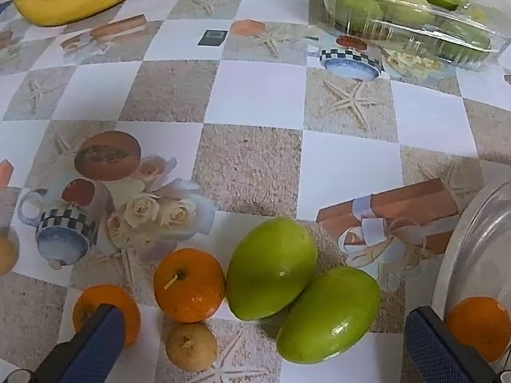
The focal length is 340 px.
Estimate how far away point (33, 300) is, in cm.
17.6
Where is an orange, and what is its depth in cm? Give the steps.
Position in the image: (190, 280)
Edges: (189, 248), (189, 322)
Span in the image = 322 − 248 = 74 px
Actual span ≈ 3.7 cm
Distance = focal length × actual span ÷ span in the image = 340 × 3.7 ÷ 74 = 17.0 cm
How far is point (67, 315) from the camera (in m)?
0.174
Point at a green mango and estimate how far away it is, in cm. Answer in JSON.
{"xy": [333, 313], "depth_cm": 14.3}
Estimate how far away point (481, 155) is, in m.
0.212
